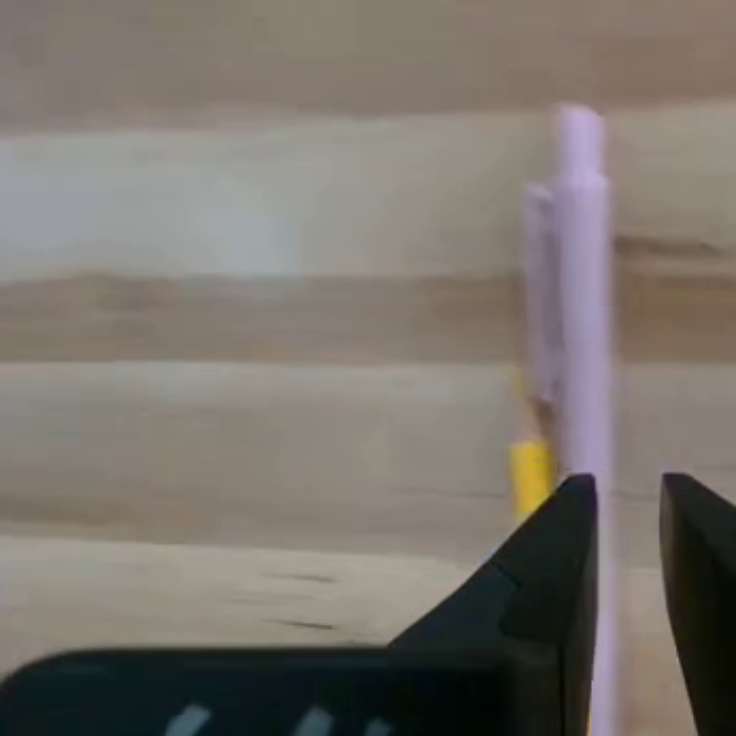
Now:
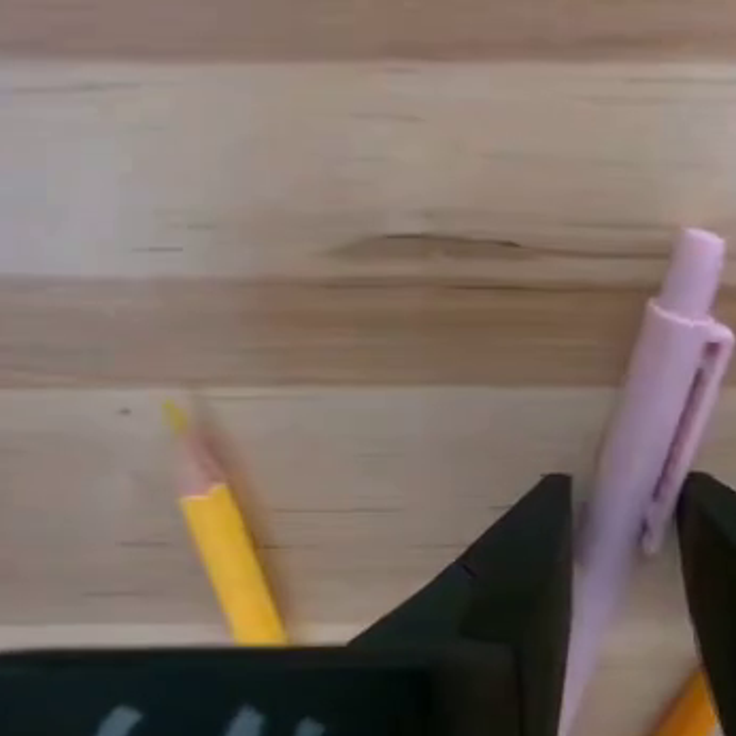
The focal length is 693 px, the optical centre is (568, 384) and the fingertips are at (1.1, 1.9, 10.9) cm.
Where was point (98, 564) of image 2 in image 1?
[376, 505]
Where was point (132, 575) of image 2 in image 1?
[401, 515]
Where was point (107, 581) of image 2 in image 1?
[381, 519]
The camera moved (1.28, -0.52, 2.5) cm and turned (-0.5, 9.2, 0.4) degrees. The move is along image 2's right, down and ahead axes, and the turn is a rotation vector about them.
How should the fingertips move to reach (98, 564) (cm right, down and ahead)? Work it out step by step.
In image 1: (376, 505)
Lens distortion: small
With the camera's turn undone = (376, 505) rotated by (0.5, -9.2, -0.4) degrees = (251, 508)
Parallax in x = 251 − 98 = 153 px
Pixels from centre = 251 − 568 = -317 px
Depth = (focal length × move right − pixels from centre × move ahead) / parallax = (693 × 1.28 − (-317) × 2.5) / 153 = (887.04 − (-792.5)) / 153 = 1679.54 / 153 = 11.0 cm
Right of the camera = (x − centre x) × depth / focal length = (98 − 568) × 11.0 / 693 = -7.5 cm
Down from the camera = (y − centre y) × depth / focal length = (564 − 384) × 11.0 / 693 = 2.9 cm
From the fingertips = (right, down, depth) − fingertips = (-7.5, 2.9, 11.0) − (1.1, 1.9, 10.9) = (-8.6, 1.0, 0.1) cm
Between the fingers? no
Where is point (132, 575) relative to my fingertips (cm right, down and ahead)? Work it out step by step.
In image 1: (401, 515)
Lens distortion: small
With the camera's turn undone = (401, 515) rotated by (0.5, -9.2, -0.4) degrees = (279, 517)
Parallax in x = 279 − 132 = 147 px
Pixels from centre = 279 − 568 = -289 px
Depth = (focal length × move right − pixels from centre × move ahead) / parallax = (693 × 1.28 − (-289) × 2.5) / 147 = (887.04 − (-722.5)) / 147 = 1609.54 / 147 = 10.9 cm
Right of the camera = (x − centre x) × depth / focal length = (132 − 568) × 10.9 / 693 = -6.9 cm
Down from the camera = (y − centre y) × depth / focal length = (575 − 384) × 10.9 / 693 = 3.0 cm
From the fingertips = (right, down, depth) − fingertips = (-6.9, 3.0, 10.9) − (1.1, 1.9, 10.9) = (-8.0, 1.1, 0.0) cm
Between the fingers? no
